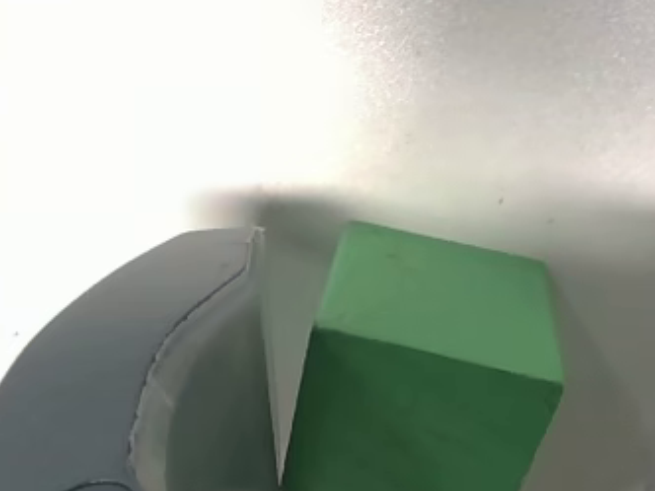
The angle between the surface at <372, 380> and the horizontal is 6°.
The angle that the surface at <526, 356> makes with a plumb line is 2°.
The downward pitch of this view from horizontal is 62°.
